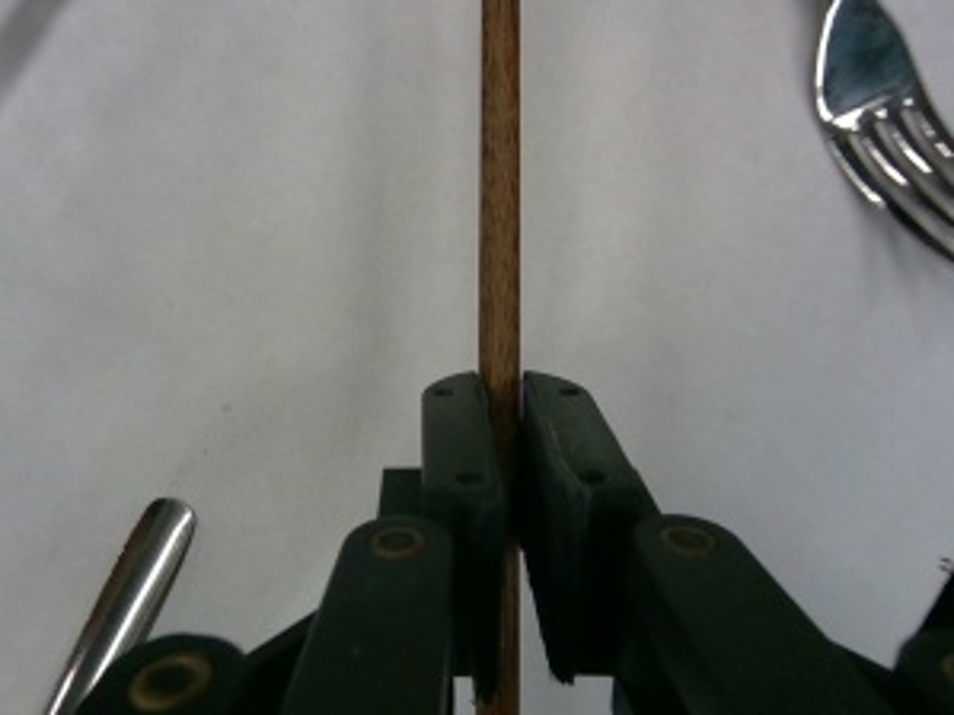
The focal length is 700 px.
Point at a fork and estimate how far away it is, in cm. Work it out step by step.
Position in the image: (910, 167)
Edges: (866, 196), (948, 130)
Span in the image = √((948 - 866)² + (196 - 130)²) = 105 px
Real span ≈ 2.2 cm
Distance from the camera = focal length × real span / span in the image = 700 × 2.2 / 105 = 14.7 cm
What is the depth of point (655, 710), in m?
0.056
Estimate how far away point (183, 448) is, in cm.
13.4
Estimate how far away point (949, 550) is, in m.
0.143
